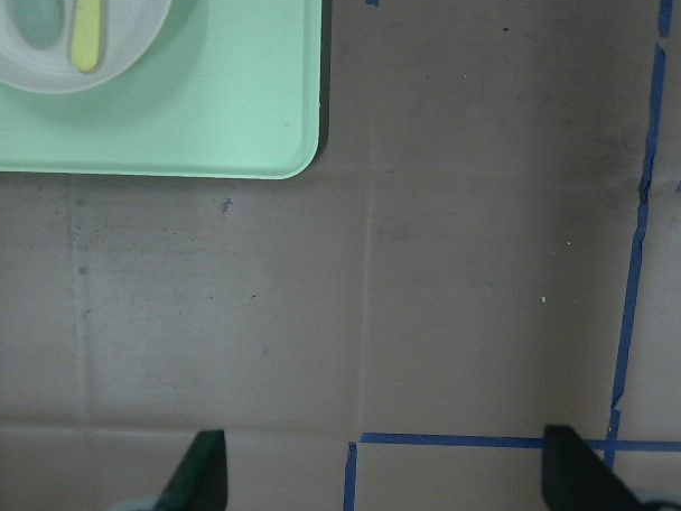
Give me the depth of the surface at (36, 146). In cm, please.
42.8 cm
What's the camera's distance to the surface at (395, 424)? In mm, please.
471 mm
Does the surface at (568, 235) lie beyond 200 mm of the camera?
Yes
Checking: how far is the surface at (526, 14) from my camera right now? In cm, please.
41.2 cm
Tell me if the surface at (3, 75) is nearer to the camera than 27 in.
Yes
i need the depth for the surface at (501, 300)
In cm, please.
45.2 cm
